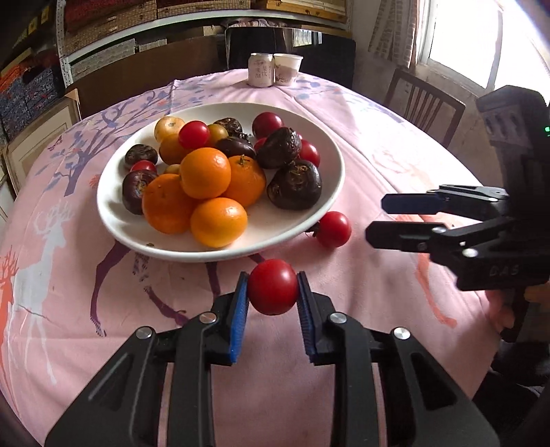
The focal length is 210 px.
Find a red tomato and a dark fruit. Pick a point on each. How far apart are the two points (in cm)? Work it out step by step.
Red tomato: at (274, 289), depth ≈ 10.5 cm
Dark fruit: at (295, 188), depth ≈ 16.5 cm
Gap across the image ≈ 6.4 cm
Depth gap = 16.5 − 10.5 = 6.0 cm
Total distance = √(gap across the image² + depth gap²) = √(6.4² + 6.0²) = 8.8 cm
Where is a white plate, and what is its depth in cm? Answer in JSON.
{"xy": [272, 225], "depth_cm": 17.0}
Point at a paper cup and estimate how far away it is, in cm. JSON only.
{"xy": [287, 64], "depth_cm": 40.6}
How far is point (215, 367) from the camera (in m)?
0.11
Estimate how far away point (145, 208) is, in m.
0.14
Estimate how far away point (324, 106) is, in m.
0.36
